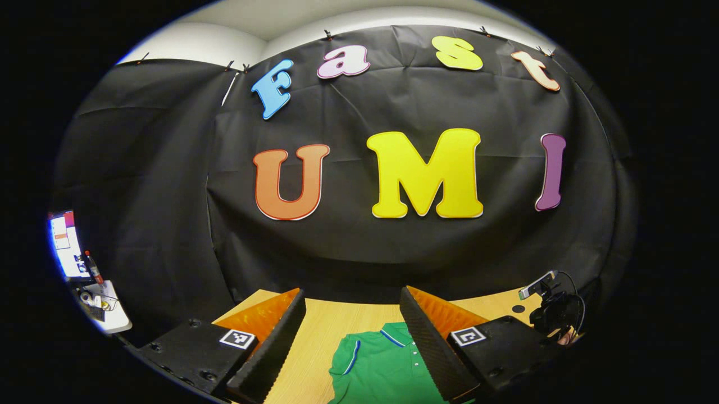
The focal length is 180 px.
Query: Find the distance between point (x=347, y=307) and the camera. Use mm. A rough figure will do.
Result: About 459 mm.
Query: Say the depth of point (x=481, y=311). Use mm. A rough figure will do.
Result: About 357 mm.
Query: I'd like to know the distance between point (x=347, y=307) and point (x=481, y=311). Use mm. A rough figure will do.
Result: About 420 mm.
